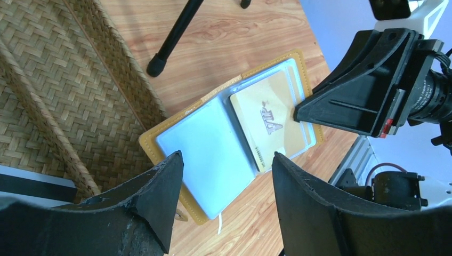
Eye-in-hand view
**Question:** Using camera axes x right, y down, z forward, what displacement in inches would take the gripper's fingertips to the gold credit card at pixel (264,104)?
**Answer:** (1.2, -1.6, 2.1)

